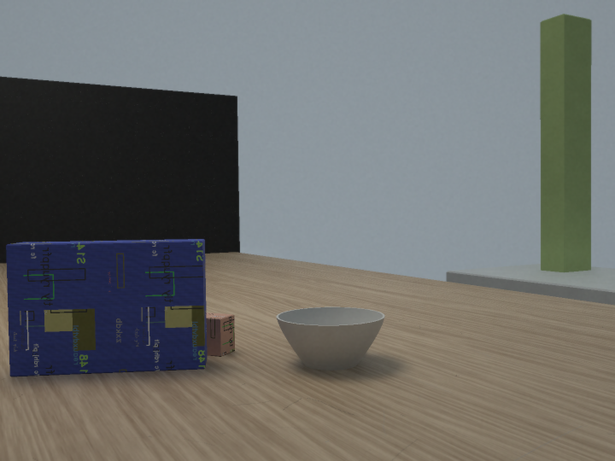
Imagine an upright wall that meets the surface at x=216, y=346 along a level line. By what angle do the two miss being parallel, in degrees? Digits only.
0
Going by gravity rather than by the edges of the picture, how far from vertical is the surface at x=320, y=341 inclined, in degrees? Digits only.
28
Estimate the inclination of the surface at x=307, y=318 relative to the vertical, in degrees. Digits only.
24
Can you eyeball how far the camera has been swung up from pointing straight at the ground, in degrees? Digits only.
88
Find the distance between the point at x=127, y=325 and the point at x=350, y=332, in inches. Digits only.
7
